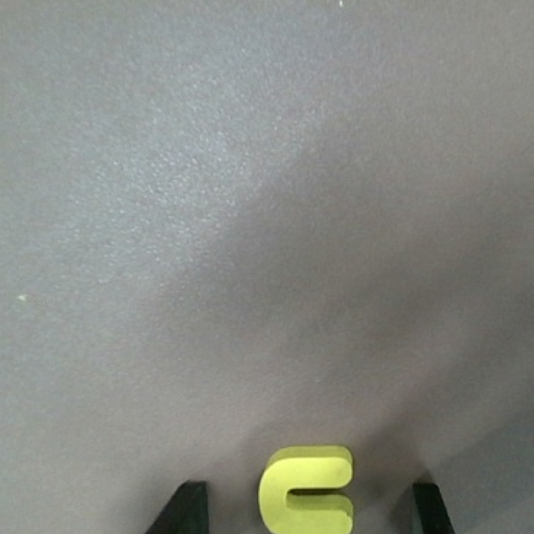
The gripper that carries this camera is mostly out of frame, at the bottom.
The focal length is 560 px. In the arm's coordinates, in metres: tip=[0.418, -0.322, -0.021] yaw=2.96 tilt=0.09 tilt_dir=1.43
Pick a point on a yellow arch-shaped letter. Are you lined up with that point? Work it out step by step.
Yellow arch-shaped letter: pixel (296, 515)
Going straight down, the gripper lands at: (308, 510)
Offset right in the image ≈ -0.002 m
Offset up in the image ≈ 0.010 m
Image right, in the arm's axes = (cos(yaw), sin(yaw)) = (cos(2.96), sin(2.96)) = (-0.984, 0.181)
Image up, in the arm's axes = (-sin(yaw), cos(yaw)) = (-0.181, -0.984)
Move = offset right · image right + offset up · image up = -0.002 · (-0.984, 0.181) + 0.010 · (-0.181, -0.984) = (0.000, -0.010) m
Target = tip + move = (0.418, -0.322) + (0.000, -0.010) = (0.418, -0.332) m
Distance to move = √(0.000² + (-0.010)²) = 0.010 m
Lined up (within 0.02 m)? 0.010 < 0.02, so yes
